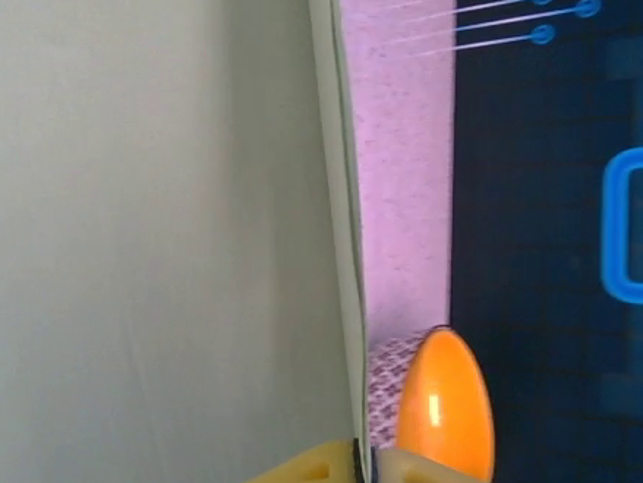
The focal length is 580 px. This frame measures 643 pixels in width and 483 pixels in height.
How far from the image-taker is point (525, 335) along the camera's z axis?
0.517m

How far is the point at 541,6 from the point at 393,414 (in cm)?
40.6

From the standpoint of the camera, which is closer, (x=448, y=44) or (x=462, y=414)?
(x=462, y=414)

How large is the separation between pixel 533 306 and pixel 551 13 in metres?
0.269

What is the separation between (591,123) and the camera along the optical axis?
1.621 ft

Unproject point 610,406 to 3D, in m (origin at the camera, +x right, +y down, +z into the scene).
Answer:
(0.250, 0.143, 0.475)

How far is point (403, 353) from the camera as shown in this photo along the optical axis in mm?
348

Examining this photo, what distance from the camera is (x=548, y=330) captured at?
506 mm

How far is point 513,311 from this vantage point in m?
0.524

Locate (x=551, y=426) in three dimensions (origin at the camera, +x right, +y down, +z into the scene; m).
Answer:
(0.209, 0.168, 0.501)

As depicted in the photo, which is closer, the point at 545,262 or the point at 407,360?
the point at 407,360

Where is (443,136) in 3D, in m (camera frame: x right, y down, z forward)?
(0.116, -0.099, 0.541)

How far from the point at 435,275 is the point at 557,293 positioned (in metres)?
0.110

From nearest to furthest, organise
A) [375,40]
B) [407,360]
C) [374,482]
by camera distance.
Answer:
1. [374,482]
2. [407,360]
3. [375,40]

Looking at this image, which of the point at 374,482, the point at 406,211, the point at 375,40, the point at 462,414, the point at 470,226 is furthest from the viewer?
the point at 470,226

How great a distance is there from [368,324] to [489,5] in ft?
1.115

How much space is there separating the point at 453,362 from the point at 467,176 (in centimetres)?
22.1

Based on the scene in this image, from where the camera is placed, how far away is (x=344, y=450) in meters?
0.084

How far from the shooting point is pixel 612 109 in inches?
19.07

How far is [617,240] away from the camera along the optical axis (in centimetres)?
47.8

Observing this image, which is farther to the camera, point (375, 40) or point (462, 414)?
point (375, 40)

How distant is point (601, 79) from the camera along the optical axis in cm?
49.1

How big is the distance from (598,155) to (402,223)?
18.8cm
